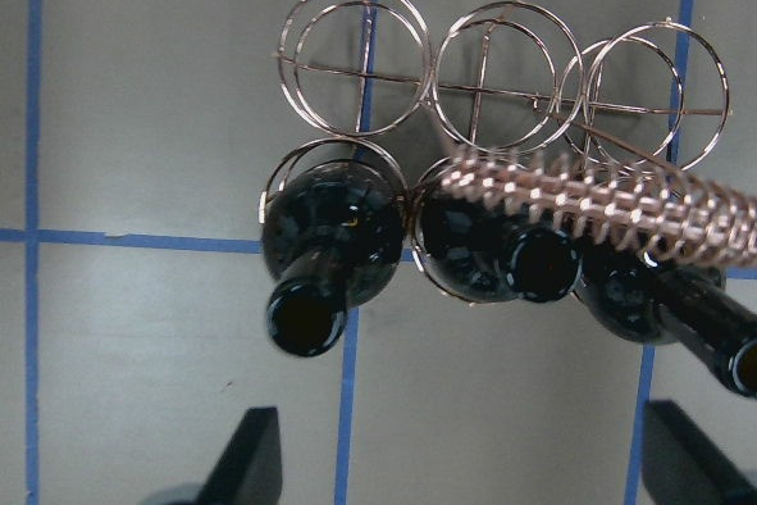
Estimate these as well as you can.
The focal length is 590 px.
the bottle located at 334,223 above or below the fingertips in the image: above
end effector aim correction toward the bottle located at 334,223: 4.8 cm to the left / 3.6 cm up
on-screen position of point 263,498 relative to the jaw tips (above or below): below
